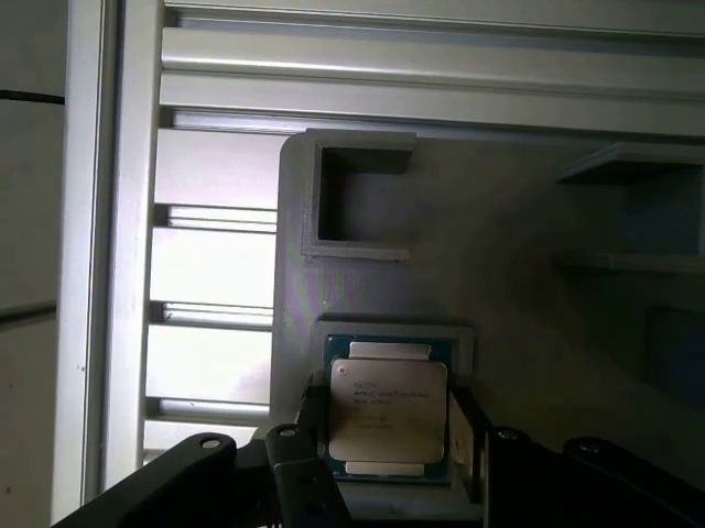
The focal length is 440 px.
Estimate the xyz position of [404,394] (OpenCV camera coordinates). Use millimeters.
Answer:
(18, 45, 156)

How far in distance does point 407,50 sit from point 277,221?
0.282 ft

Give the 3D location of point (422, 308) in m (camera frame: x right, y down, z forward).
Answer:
(0.027, 0.015, 0.169)

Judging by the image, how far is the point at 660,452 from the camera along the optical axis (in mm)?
171

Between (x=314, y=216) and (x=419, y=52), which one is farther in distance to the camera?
(x=419, y=52)

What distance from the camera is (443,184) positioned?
0.551 feet

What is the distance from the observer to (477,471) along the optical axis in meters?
0.114

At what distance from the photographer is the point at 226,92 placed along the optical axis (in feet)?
0.571

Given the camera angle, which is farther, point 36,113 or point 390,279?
point 36,113

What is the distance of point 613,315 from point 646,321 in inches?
0.50

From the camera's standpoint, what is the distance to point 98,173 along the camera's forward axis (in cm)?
17.4

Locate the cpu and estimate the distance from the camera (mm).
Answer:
(388, 410), 156 mm

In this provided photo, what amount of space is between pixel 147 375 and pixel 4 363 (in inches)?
44.93

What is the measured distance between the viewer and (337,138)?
5.19 inches

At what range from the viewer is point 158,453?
0.589 feet

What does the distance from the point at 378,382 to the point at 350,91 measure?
113 mm

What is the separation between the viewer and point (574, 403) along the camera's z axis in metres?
0.171

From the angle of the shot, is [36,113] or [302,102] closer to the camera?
[302,102]
